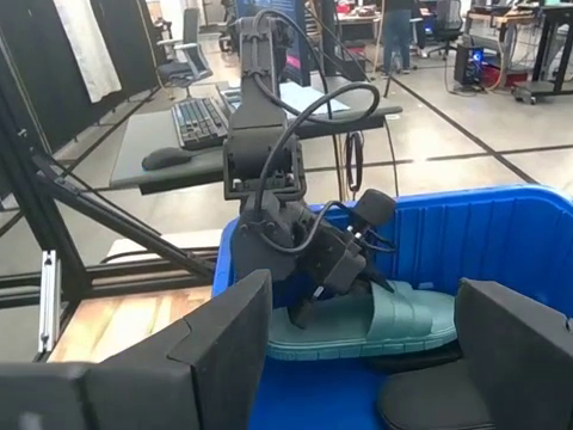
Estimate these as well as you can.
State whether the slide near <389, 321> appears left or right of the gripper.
Right.
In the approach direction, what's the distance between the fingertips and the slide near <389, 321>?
29.2 cm.
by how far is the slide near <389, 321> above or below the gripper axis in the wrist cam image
Down by 22.4 cm.
